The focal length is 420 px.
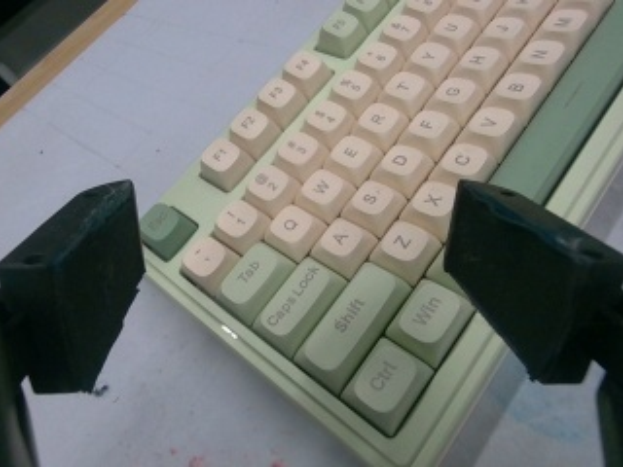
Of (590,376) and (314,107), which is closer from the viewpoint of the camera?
(590,376)

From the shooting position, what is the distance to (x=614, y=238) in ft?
0.508

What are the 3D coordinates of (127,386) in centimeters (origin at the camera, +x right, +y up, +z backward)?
(-7.8, -6.5, -17.2)

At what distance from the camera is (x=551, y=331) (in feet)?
0.255

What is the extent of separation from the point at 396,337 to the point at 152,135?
0.659 feet

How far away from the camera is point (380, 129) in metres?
0.167

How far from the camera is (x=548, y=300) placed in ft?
0.257

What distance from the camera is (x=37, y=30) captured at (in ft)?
4.382

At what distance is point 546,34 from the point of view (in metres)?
0.173

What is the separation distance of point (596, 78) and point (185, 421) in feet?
0.638

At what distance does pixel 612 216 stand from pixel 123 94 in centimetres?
28.9

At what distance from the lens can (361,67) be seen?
18.5 cm

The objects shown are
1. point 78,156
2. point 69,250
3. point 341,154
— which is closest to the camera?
point 69,250

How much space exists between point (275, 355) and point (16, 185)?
0.789 feet

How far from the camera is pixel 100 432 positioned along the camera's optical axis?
0.164 meters

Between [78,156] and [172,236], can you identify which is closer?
[172,236]

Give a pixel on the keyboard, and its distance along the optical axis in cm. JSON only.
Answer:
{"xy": [366, 195], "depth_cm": 15.4}

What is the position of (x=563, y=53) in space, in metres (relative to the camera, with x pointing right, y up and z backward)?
(0.093, 0.067, -0.165)
